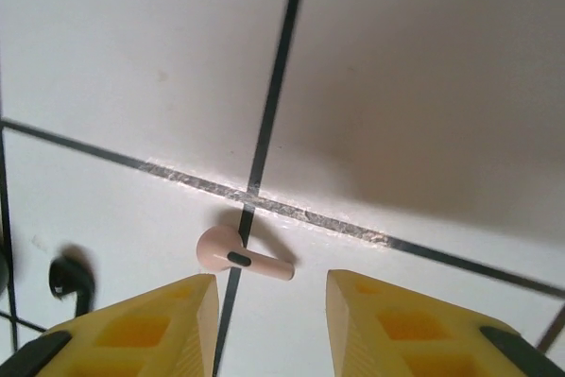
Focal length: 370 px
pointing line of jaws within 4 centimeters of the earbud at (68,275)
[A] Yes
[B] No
B
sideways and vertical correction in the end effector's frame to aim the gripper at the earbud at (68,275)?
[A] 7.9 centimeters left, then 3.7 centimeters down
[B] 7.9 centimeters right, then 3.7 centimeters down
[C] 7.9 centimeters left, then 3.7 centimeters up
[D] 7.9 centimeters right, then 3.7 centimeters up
A
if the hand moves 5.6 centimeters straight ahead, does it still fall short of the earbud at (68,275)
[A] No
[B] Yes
A
